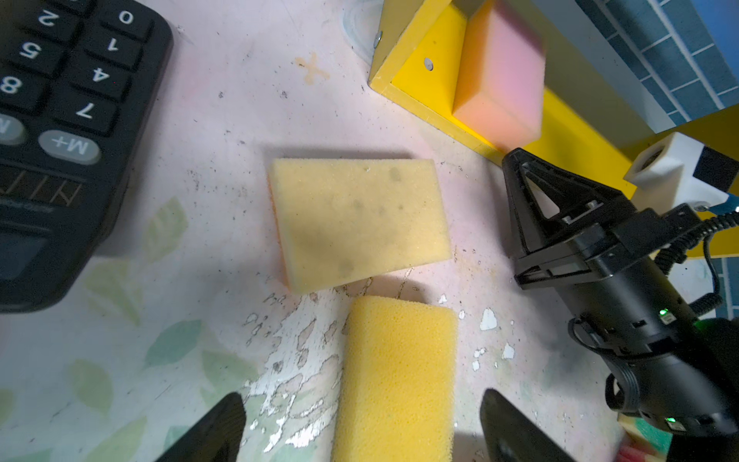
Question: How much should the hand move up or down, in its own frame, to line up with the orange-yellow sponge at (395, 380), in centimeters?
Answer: The gripper should go 4.1 centimeters down.

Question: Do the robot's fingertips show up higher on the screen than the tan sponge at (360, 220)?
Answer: No.

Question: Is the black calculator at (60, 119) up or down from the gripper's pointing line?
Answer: Go up.

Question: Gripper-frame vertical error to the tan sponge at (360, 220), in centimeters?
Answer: It's 3.3 centimeters up in the gripper's frame.

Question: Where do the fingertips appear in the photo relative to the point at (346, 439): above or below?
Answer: In the photo, the fingertips are above the point at (346, 439).

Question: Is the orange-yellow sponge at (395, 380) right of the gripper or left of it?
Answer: Should be right.

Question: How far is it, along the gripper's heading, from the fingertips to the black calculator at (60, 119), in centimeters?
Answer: Still 5.4 centimeters.

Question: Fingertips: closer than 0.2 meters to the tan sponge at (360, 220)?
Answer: Yes

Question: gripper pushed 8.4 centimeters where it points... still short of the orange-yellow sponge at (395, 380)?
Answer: No

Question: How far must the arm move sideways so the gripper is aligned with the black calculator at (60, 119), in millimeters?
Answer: 116 millimeters to the left, approximately.

